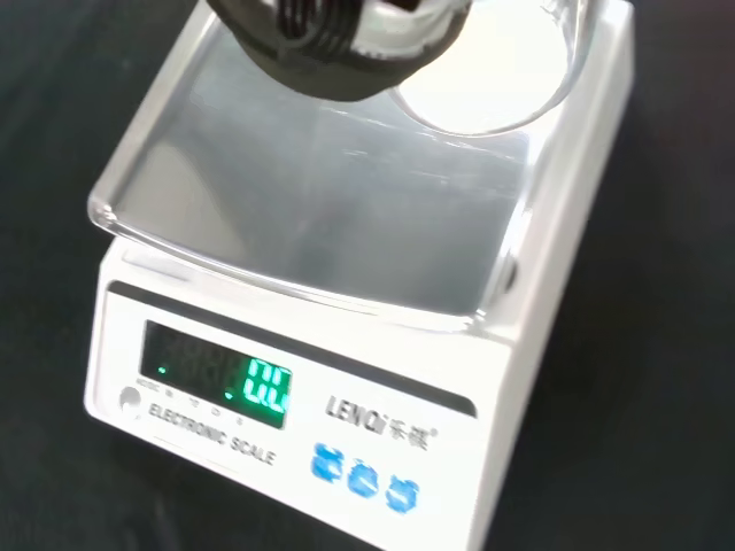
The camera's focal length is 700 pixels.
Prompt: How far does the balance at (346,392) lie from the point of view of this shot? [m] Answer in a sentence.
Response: The balance at (346,392) appears at a camera distance of 0.268 meters.

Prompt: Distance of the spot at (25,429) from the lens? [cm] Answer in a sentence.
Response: The camera is separated from the spot at (25,429) by 35.9 centimeters.

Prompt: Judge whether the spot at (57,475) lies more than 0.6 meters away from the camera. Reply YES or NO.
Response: NO

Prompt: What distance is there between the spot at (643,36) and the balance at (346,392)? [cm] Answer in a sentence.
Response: Measured point to point, the spot at (643,36) and the balance at (346,392) are 23.5 centimeters apart.

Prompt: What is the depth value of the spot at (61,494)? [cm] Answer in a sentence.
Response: The camera is separated from the spot at (61,494) by 33.8 centimeters.

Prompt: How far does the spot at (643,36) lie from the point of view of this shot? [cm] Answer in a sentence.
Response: Along the camera's viewing axis, the spot at (643,36) is 35.3 centimeters out.

